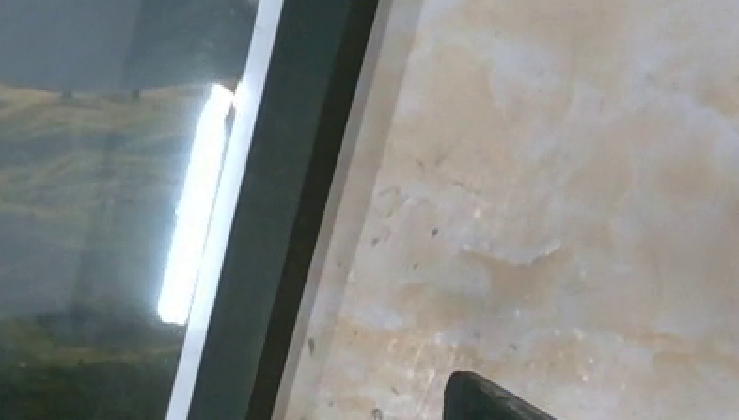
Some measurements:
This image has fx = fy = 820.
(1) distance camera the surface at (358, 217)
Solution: 24.8 cm.
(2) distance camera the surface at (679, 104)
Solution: 21.8 cm.
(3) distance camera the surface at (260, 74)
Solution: 25.0 cm.
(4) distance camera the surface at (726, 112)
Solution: 21.4 cm.
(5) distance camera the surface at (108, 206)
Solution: 27.9 cm.
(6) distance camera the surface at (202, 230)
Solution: 25.9 cm.
